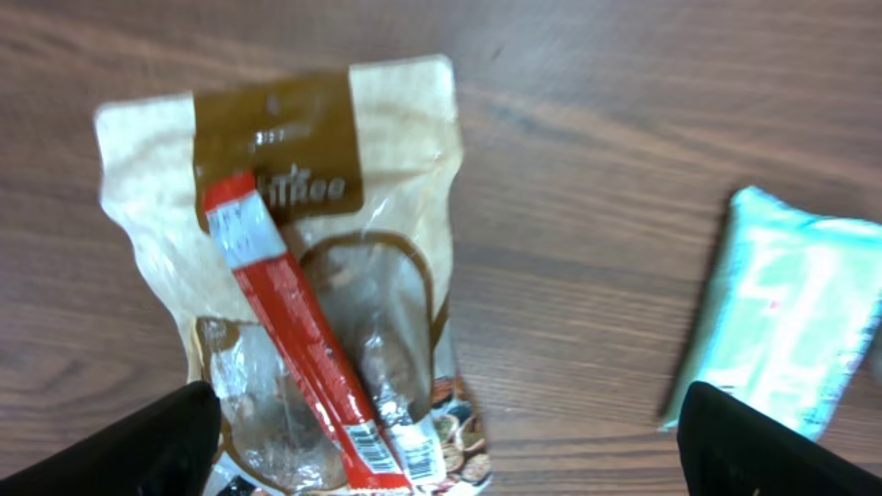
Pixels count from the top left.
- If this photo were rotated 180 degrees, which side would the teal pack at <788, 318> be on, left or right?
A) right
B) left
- B) left
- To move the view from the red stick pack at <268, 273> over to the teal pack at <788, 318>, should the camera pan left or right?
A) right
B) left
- A) right
